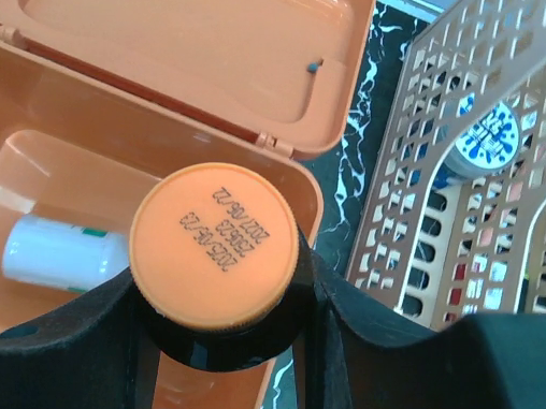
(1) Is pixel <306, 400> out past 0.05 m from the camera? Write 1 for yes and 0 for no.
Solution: 1
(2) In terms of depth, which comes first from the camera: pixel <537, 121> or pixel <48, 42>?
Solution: pixel <48, 42>
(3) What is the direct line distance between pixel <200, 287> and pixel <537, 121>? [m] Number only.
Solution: 0.341
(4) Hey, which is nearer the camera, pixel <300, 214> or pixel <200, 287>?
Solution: pixel <200, 287>
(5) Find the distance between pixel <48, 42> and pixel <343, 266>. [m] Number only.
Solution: 0.260
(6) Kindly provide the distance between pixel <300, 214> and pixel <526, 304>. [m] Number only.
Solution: 0.258
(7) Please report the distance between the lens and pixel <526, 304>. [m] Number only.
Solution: 0.370
